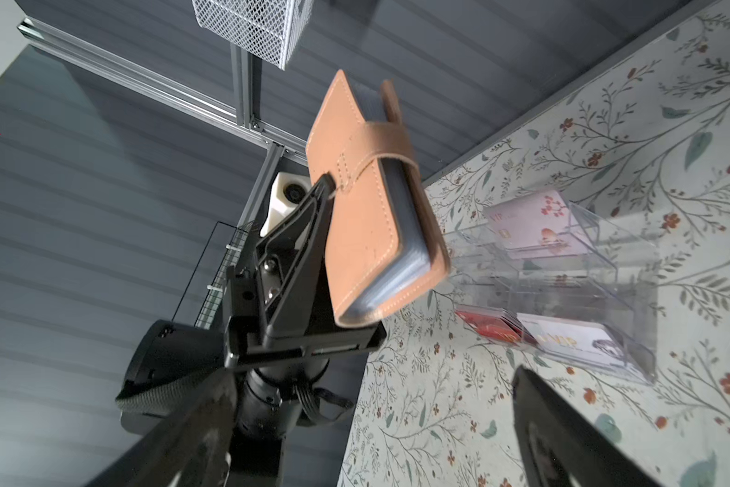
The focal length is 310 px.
**Question:** After spinning the image a full circle, would the pale VIP-lettered card at (568, 337) lie left or right of centre?
A. right
B. left
**Answer:** A. right

**Question:** If a grasp were aimed at the exact centre of this view, on which side of the red card at (485, 324) would the gripper close, left or right?
A. right
B. left
**Answer:** B. left

**Question:** Suppose the photo is turned upside down. Does the pale flowered card at (536, 226) end up nearer the bottom than the pale VIP-lettered card at (568, 337)?
A. yes
B. no
**Answer:** A. yes

**Question:** To get the red card at (485, 324) out of the picture by the shortest sideways route, do I slide it left or right?
A. right
B. left
**Answer:** A. right

**Question:** With y pointing up, when moving the mouse from the red card at (485, 324) to the pale flowered card at (536, 226), is the vertical offset positive or negative?
A. positive
B. negative
**Answer:** A. positive

